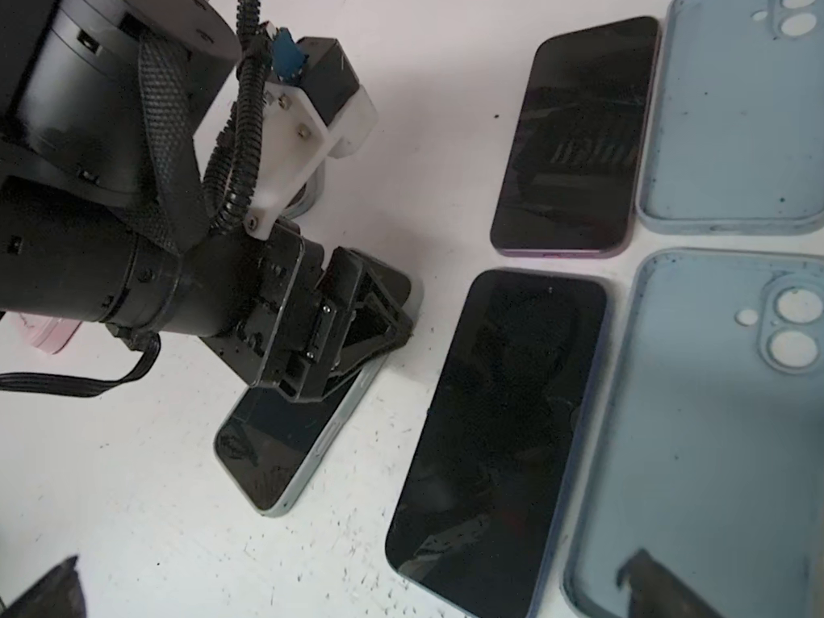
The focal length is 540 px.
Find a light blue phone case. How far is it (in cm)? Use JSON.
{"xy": [707, 486], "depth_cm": 20.5}
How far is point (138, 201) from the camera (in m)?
0.179
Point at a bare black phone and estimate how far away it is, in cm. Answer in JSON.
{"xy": [566, 190], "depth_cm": 29.2}
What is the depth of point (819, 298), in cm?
21.5
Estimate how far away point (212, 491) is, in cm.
33.4
